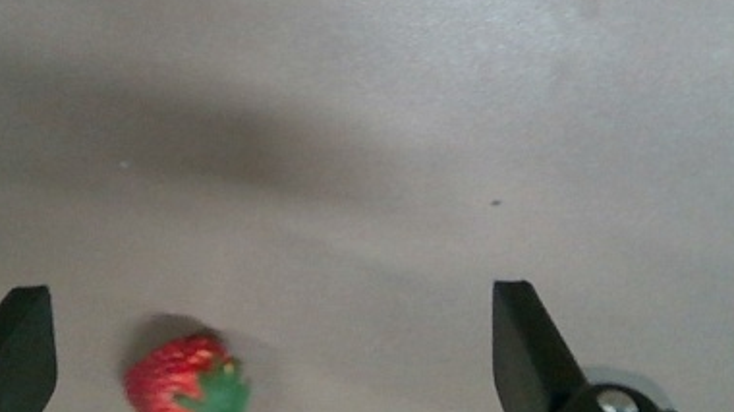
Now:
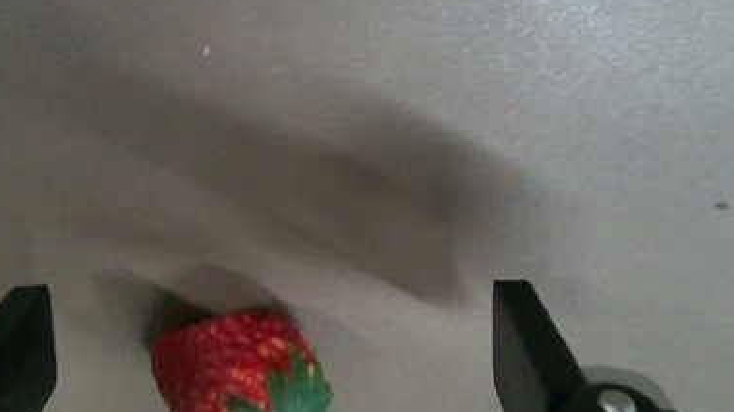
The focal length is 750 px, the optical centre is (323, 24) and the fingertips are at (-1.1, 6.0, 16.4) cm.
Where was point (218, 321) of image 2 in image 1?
[162, 348]
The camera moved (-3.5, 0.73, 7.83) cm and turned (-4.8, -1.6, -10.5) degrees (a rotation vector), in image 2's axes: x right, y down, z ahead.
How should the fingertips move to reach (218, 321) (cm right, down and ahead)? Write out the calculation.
In image 1: (162, 348)
Lens distortion: small
With the camera's turn undone = (162, 348) rotated by (4.8, 1.6, 10.5) degrees = (140, 243)
Parallax in x = 140 - 218 = -78 px
Pixels from centre = 140 - 323 = -183 px
Depth = (focal length × move right - pixels from centre × move ahead) / parallax = (750 × (-3.5) - (-183) × 7.83) / (-78) = (-2625 - (-1432.89)) / (-78) = -1192.11 / (-78) = 15.3 cm
Right of the camera = (x - centre x) × depth / focal length = (218 - 323) × 15.3 / 750 = -2.1 cm
Down from the camera = (y - centre y) × depth / focal length = (321 - 24) × 15.3 / 750 = 6.1 cm
Offset = (right, down, depth) - fingertips = (-2.1, 6.1, 15.3) - (-1.1, 6.0, 16.4) = (-1.0, 0.1, -1.1) cm
Between the fingers? yes
